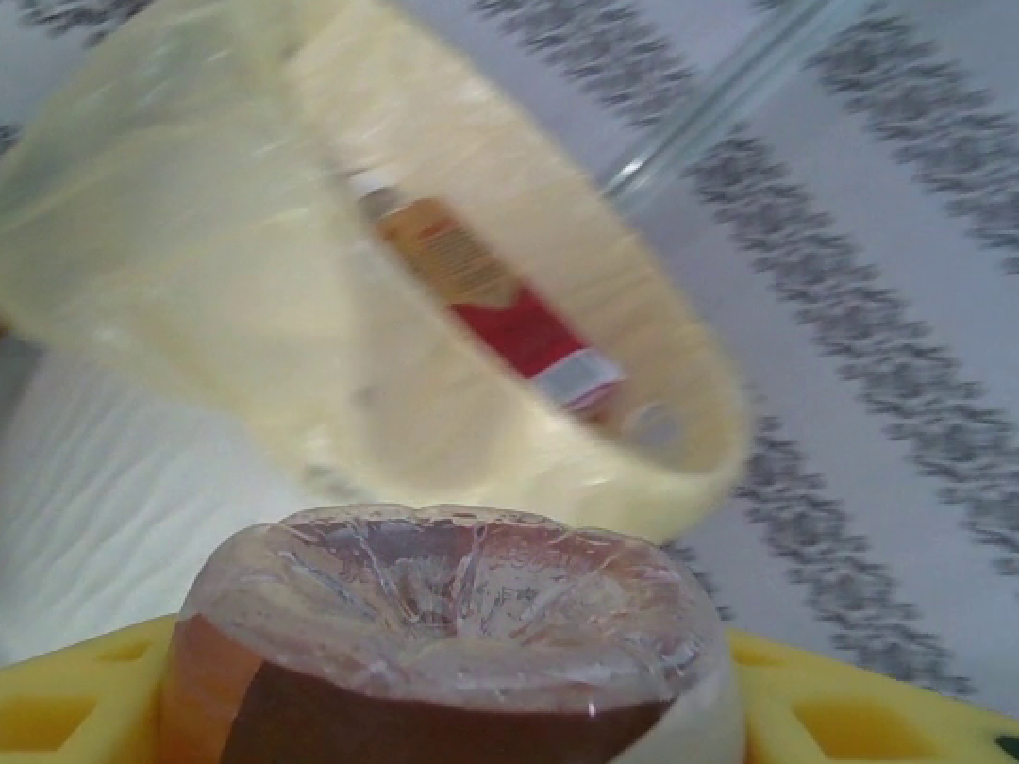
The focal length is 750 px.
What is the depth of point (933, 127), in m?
0.580
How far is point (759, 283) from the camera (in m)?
0.659
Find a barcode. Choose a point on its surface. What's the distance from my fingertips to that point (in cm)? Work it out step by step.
Where the fingertips would meet: pixel (437, 656), depth ≈ 9.4 cm
Barcode: pixel (584, 374), depth ≈ 33.0 cm
Ahead = object depth - fingertip depth = 33.0 - 9.4 = 23.6 cm
Right of the fingertips ≈ 6.7 cm
Down from the fingertips ≈ -3.9 cm
Straight-line distance = √(ahead² + right² + down²) = √(23.6² + 6.7² + (-3.9)²) = 24.8 cm
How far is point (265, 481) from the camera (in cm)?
22.7
